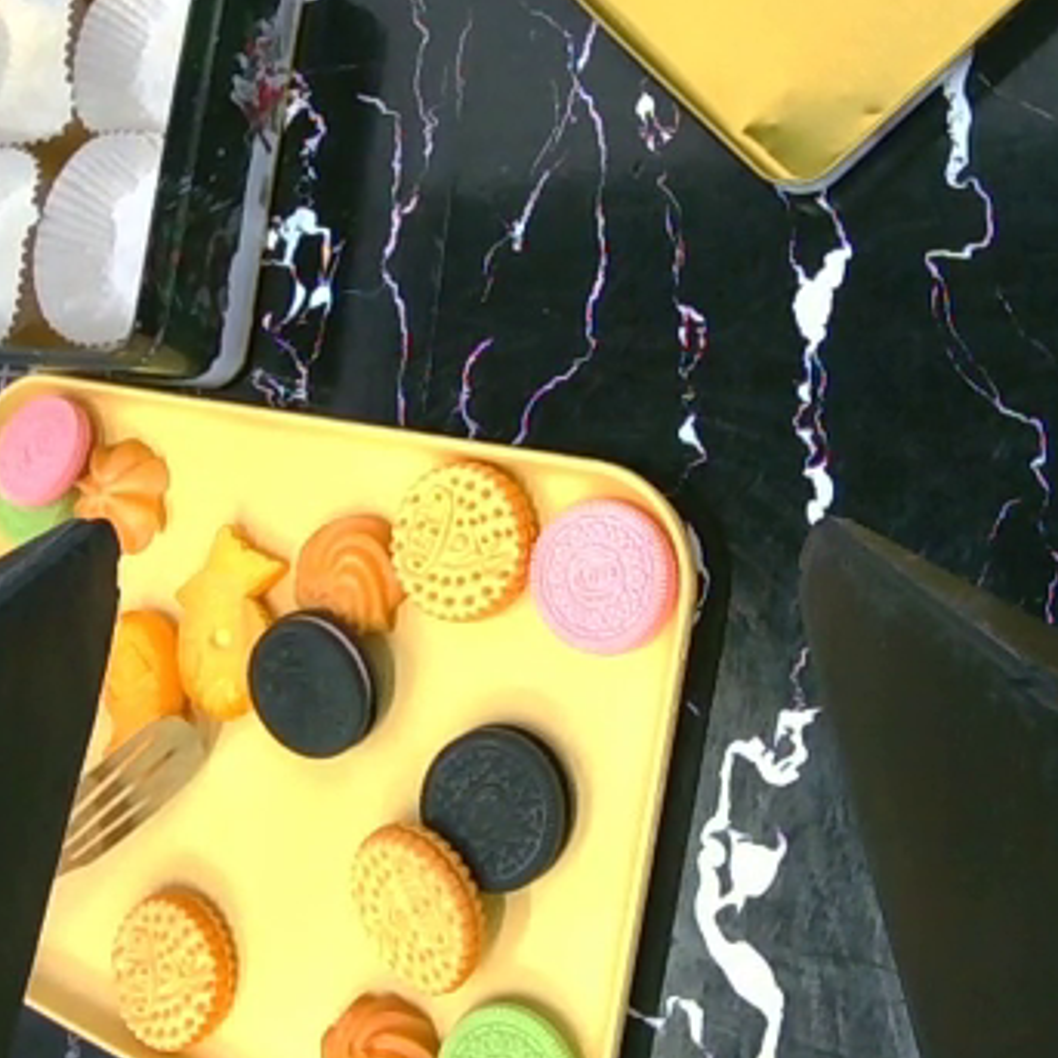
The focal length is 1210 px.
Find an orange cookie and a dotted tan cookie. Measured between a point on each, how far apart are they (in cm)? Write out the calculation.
Orange cookie: pixel (411, 886), depth ≈ 34.4 cm
Dotted tan cookie: pixel (467, 522), depth ≈ 36.7 cm
Offset across the image ≈ 10.3 cm
Depth offset = 36.7 − 34.4 = 2.3 cm
Straight-line distance = √(offset across the image² + depth offset²) = √(10.3² + 2.3²) = 10.6 cm
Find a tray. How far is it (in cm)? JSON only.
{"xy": [266, 825], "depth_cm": 39.8}
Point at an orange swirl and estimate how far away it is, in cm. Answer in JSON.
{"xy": [377, 1053], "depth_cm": 35.0}
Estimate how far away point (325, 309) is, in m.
0.427
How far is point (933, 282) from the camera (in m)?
0.326
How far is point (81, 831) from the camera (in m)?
0.413
